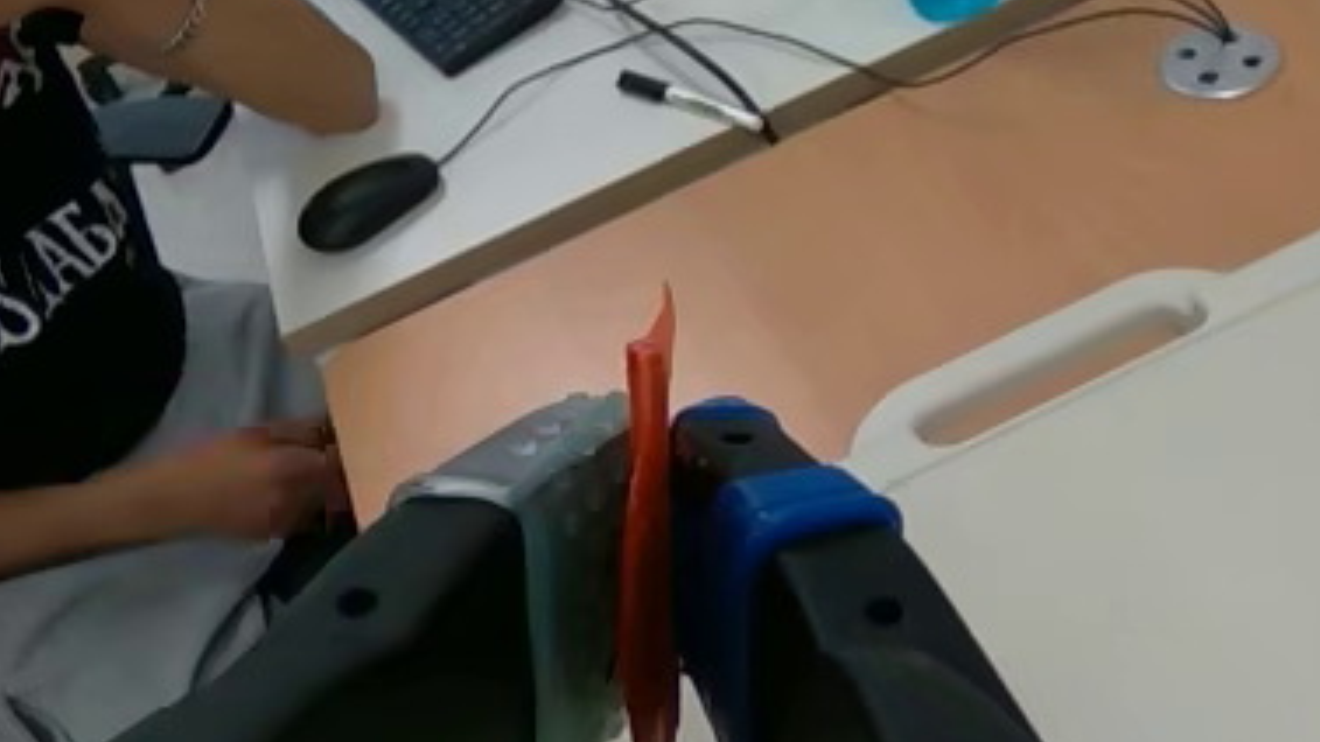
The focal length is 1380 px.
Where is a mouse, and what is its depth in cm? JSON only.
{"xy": [372, 197], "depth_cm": 94.3}
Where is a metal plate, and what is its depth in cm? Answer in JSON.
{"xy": [1206, 68], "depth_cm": 86.8}
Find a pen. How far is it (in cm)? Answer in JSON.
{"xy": [638, 85], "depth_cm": 98.0}
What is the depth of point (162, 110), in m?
1.176
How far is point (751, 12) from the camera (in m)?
1.016
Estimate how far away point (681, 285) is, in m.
0.852
